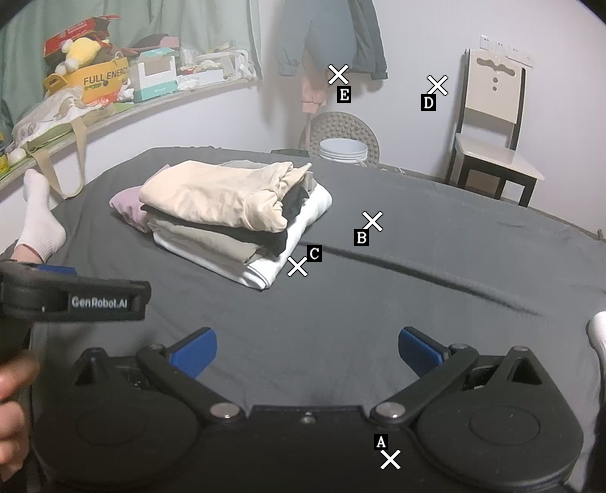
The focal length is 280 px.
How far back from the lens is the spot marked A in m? 0.041 m
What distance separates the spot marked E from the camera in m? 1.258 m
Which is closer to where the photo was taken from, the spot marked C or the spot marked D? the spot marked C
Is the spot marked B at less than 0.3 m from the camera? no
